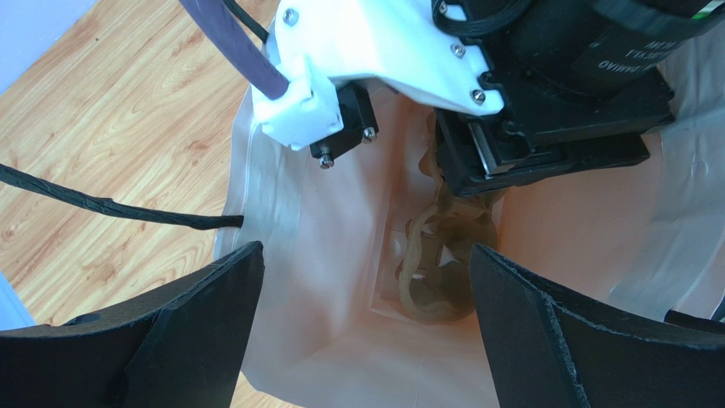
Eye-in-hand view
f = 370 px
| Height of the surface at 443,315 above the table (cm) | 4 |
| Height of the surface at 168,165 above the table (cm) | 0 |
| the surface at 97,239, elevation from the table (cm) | 0 |
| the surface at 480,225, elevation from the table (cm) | 4 |
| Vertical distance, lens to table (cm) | 39 |
